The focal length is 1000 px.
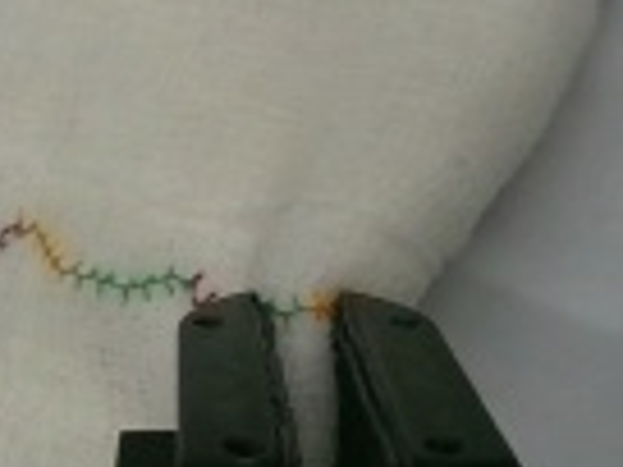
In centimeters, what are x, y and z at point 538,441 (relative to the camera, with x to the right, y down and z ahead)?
(2.7, 2.5, 12.0)

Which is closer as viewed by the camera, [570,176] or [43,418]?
[43,418]

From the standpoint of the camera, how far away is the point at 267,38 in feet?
0.410

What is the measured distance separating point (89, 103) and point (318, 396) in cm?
5.6

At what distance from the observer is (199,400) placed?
82mm

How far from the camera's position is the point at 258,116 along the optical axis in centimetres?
11.9

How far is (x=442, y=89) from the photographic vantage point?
110 millimetres

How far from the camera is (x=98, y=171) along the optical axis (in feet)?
0.403

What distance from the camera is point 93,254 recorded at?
0.379 ft

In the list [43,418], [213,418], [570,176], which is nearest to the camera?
[213,418]

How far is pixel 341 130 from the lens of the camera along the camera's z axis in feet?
0.371

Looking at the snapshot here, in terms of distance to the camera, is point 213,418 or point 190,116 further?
point 190,116

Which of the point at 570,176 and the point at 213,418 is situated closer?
the point at 213,418

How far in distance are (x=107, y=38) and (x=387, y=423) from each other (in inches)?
3.07

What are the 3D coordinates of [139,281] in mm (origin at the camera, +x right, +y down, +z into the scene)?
(-20, 5, 112)

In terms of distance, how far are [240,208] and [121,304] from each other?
1.7 centimetres

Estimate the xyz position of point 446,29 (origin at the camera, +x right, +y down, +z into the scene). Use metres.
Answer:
(0.015, -0.022, 0.115)

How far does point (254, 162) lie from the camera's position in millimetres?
116

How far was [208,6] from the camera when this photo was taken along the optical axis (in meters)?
0.132

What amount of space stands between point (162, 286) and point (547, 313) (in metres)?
0.049

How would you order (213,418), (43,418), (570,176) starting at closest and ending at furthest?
(213,418) → (43,418) → (570,176)
